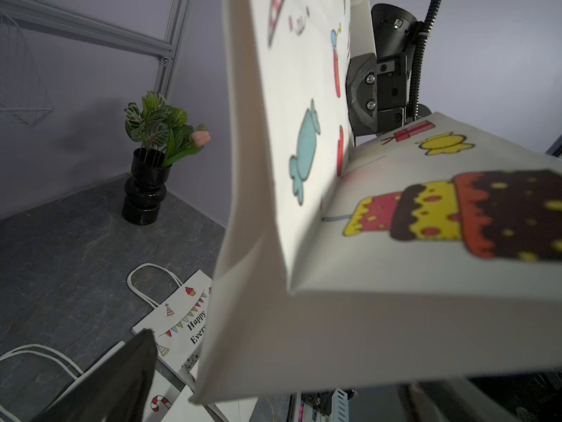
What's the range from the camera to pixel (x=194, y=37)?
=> About 26.3 in
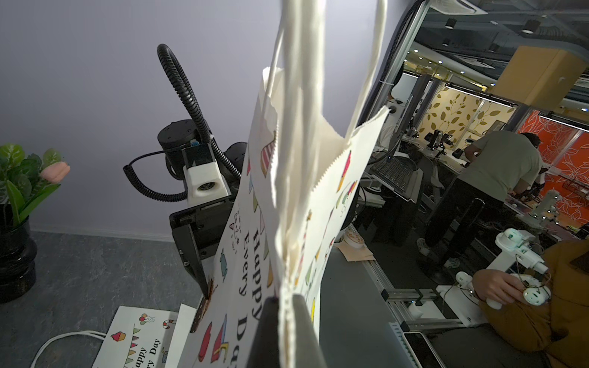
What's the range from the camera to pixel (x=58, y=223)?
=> About 26.8 in
